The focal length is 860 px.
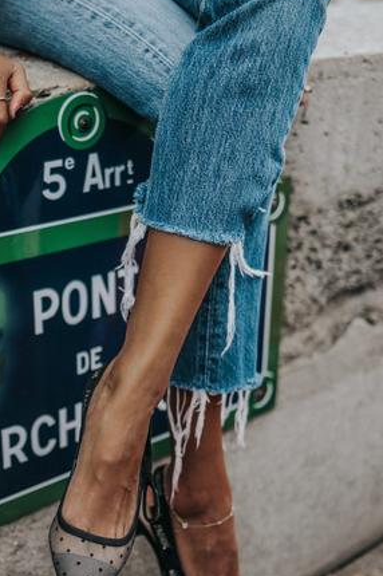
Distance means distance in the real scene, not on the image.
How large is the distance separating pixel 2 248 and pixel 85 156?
0.23 m

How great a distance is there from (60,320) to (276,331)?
634mm

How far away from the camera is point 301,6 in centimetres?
134

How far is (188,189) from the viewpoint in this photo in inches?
50.2

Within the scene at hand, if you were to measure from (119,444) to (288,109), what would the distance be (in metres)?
0.58

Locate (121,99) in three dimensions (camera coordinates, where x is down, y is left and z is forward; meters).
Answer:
(-0.34, 0.13, 1.53)

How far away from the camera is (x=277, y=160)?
134 centimetres

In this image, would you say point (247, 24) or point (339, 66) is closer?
point (247, 24)

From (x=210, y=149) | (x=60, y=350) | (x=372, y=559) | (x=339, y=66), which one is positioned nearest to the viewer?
(x=210, y=149)

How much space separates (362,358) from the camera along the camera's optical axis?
2.33 m

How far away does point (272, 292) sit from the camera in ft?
6.49

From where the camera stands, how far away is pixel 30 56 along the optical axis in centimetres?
158

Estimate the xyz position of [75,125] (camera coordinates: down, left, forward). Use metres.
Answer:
(-0.28, 0.20, 1.49)

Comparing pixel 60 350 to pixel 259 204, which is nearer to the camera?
pixel 259 204

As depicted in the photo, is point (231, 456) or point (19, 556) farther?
point (231, 456)

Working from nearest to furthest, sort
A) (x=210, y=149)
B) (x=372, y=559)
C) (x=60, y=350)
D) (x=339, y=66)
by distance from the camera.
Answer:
(x=210, y=149)
(x=60, y=350)
(x=339, y=66)
(x=372, y=559)

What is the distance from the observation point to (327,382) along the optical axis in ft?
7.42

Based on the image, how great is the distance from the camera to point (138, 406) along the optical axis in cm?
131

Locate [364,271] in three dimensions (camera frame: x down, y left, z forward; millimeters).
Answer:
(-43, -445, 2225)

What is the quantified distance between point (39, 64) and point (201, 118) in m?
0.43

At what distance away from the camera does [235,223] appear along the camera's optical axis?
51.1 inches

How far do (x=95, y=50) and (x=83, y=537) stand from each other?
80 cm

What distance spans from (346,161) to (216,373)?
791mm
